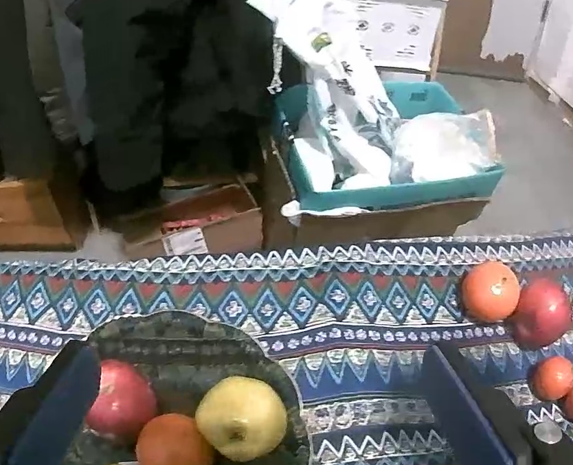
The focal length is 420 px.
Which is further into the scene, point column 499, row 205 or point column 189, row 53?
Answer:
point column 499, row 205
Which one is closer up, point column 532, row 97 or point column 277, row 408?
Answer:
point column 277, row 408
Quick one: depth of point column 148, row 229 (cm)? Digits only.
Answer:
81.6
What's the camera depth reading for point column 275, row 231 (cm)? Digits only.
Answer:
75.6
